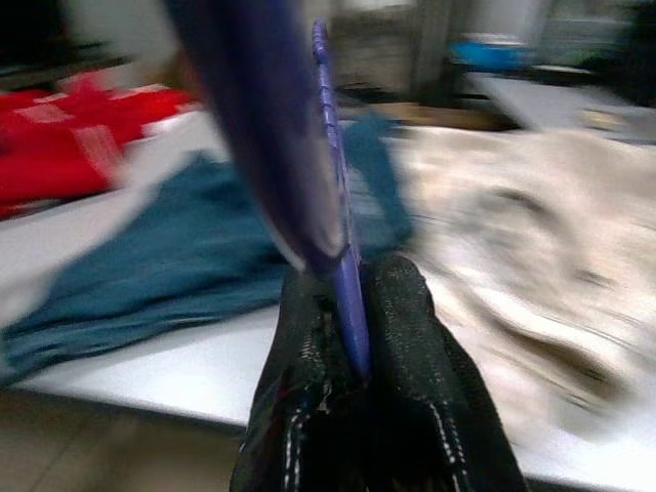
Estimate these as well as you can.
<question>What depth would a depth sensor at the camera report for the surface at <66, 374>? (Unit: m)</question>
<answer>0.234 meters</answer>
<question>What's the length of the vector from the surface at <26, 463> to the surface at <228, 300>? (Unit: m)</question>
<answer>0.832 meters</answer>
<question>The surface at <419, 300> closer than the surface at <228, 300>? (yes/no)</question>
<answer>yes</answer>
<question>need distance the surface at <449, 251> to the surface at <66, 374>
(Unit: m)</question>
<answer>0.266 meters</answer>
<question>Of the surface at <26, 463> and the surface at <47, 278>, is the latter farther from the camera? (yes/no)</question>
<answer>no</answer>
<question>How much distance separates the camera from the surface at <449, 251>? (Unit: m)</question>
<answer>0.320 meters</answer>
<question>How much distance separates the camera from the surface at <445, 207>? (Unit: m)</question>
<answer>0.337 meters</answer>
